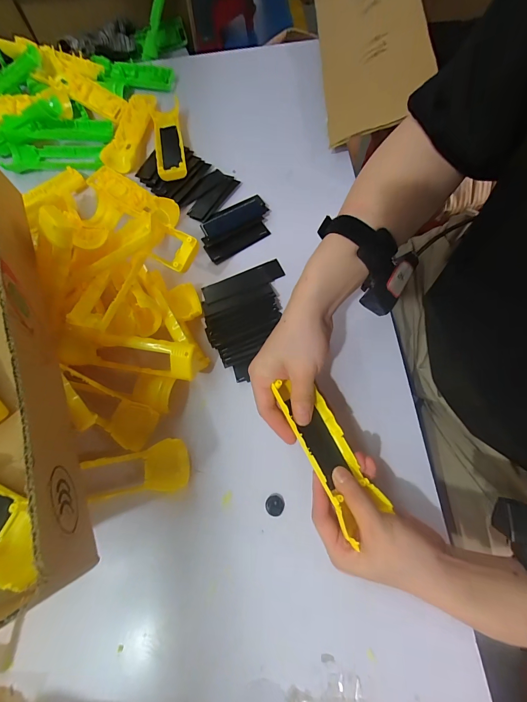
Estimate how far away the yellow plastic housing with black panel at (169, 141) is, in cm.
49.5
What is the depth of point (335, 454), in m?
0.28
